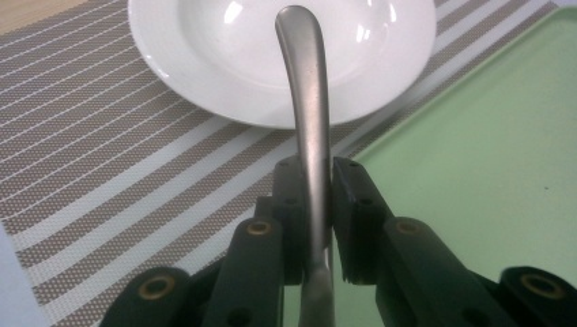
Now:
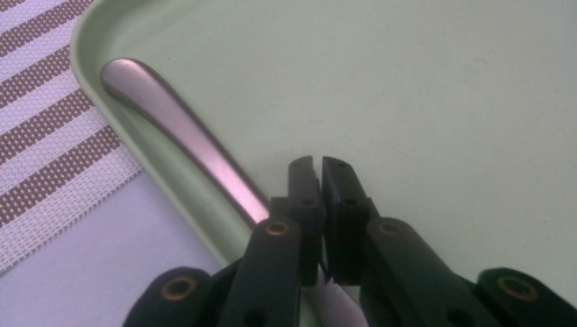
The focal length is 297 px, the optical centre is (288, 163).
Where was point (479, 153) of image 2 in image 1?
out of view
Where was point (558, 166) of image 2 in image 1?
out of view
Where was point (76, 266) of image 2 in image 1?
out of view
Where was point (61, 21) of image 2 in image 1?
[191, 244]
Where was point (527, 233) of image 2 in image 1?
out of view
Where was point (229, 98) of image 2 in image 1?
out of view
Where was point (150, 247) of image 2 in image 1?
out of view
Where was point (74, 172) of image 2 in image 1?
out of view
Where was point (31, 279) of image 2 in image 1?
out of view
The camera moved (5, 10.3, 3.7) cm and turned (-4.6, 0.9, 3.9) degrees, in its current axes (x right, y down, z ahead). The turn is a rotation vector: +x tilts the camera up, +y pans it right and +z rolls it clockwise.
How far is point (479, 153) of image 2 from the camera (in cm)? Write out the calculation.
In image 1: out of view, so can't triangulate
Depth ≈ 12.7 cm
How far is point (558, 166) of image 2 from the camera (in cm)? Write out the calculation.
In image 1: out of view, so can't triangulate
Depth ≈ 12.7 cm
